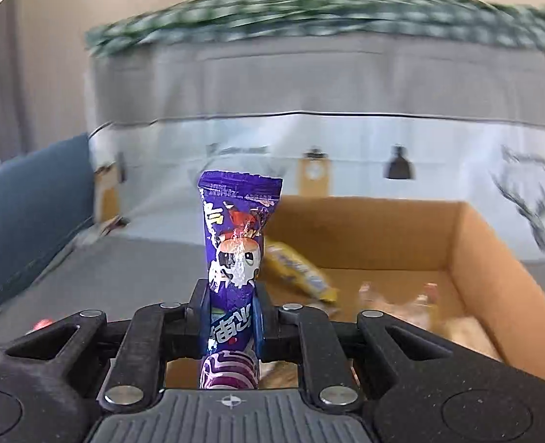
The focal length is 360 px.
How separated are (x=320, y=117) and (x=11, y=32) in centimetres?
98.9

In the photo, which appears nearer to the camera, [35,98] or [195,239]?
[195,239]

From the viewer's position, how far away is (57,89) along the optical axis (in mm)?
916

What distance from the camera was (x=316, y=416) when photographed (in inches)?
2.15

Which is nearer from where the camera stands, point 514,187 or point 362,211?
point 362,211

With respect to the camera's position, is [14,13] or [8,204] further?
[14,13]

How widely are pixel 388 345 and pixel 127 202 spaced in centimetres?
74.4

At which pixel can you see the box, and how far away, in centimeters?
[479,247], 37.4 centimeters

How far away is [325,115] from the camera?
689 millimetres

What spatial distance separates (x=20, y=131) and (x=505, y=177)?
1325mm

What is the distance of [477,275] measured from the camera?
373 millimetres

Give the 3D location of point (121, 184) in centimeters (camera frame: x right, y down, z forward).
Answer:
(-33.0, -8.0, 74.5)

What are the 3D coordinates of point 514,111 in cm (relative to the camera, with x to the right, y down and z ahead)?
(52.6, -22.3, 62.6)

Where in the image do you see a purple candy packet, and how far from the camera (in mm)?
[235, 247], 134 mm

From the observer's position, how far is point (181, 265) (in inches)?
21.81

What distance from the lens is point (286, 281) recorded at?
0.45 m

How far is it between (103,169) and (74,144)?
103mm

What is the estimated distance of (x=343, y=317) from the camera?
404 mm

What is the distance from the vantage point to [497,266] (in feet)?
1.07
